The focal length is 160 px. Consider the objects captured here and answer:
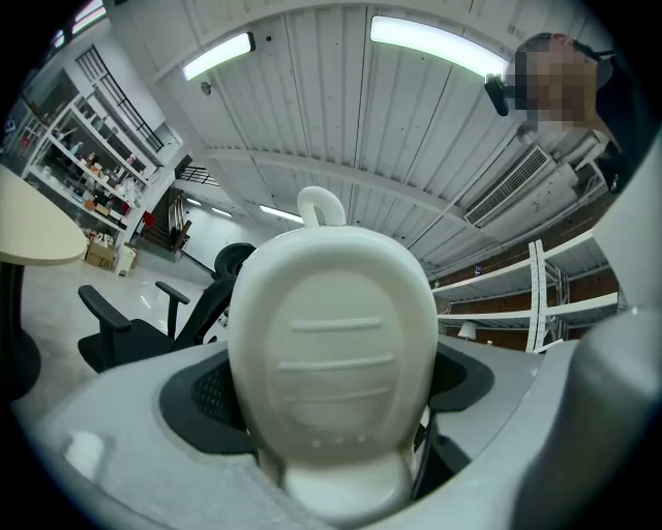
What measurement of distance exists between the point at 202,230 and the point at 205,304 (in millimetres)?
6642

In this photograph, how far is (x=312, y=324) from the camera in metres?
0.081

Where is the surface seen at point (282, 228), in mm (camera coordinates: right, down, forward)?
(-1645, -1064, 4953)

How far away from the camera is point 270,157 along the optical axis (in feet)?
6.937

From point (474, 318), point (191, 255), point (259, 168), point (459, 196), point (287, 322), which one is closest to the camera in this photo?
point (287, 322)

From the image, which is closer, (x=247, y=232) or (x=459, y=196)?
(x=459, y=196)

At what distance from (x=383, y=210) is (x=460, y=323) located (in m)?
2.102

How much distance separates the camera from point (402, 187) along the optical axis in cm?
184.5

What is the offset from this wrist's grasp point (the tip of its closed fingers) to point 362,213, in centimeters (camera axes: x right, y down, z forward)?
(56.4, -95.6, 280.1)

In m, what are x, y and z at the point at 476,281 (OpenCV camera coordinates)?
(1.567, 0.226, 1.344)

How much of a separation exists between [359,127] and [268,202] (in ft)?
10.492

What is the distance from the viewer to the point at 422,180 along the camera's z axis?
1.706m

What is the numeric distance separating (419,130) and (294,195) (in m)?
2.614

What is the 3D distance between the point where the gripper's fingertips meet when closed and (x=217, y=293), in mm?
444

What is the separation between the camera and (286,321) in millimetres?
81

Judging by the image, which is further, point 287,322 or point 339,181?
point 339,181

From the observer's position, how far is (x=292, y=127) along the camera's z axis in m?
1.644

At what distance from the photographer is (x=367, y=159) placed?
1779 mm

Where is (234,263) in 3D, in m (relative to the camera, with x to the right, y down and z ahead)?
(-0.367, 0.011, 0.526)

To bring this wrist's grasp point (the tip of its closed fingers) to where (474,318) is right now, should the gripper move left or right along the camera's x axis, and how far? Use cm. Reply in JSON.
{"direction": "right", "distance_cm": 139.9}

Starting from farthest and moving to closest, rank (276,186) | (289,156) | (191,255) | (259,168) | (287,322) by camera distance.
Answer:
(191,255) > (276,186) > (259,168) > (289,156) > (287,322)

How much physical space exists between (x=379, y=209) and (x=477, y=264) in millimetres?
1727

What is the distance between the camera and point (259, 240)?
4929 mm

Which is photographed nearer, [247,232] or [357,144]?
[357,144]

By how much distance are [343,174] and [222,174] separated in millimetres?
3238

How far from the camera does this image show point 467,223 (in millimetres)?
1708

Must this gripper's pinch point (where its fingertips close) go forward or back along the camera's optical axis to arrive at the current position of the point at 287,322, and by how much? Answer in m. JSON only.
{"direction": "back", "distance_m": 0.029}
